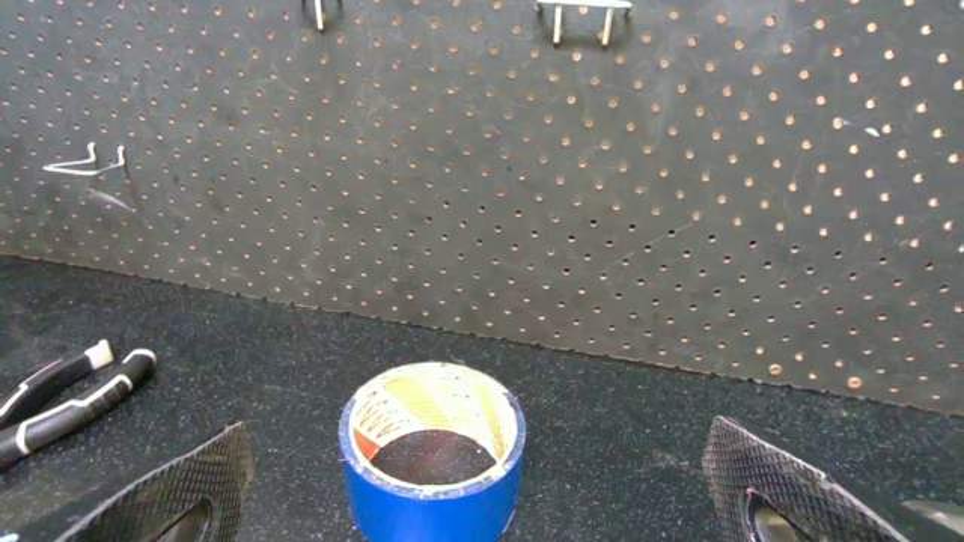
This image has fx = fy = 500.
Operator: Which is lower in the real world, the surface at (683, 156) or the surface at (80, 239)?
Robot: Of the surface at (683, 156) and the surface at (80, 239), the surface at (80, 239) is lower.
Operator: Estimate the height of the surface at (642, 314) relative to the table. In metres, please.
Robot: Measured up from the table, the surface at (642, 314) is at 0.04 m.
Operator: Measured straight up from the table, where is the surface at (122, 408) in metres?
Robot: Measured up from the table, the surface at (122, 408) is at 0.00 m.
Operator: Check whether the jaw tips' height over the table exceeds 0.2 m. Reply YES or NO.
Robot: NO
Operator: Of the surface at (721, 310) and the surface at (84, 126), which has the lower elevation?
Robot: Of the surface at (721, 310) and the surface at (84, 126), the surface at (721, 310) is lower.
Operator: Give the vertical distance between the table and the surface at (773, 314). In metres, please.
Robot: The surface at (773, 314) is 0.06 m above the table.
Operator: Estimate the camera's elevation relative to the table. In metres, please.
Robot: The lens's height over the table is 0.24 m.
